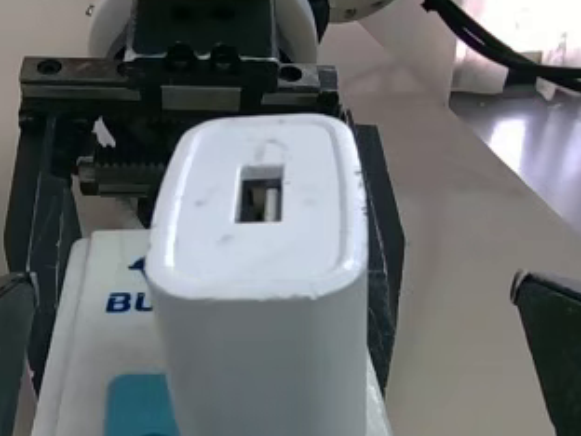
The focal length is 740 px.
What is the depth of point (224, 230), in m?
0.09
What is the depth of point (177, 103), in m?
0.18
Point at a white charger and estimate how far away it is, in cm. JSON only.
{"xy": [263, 334], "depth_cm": 7.8}
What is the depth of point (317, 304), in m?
0.08
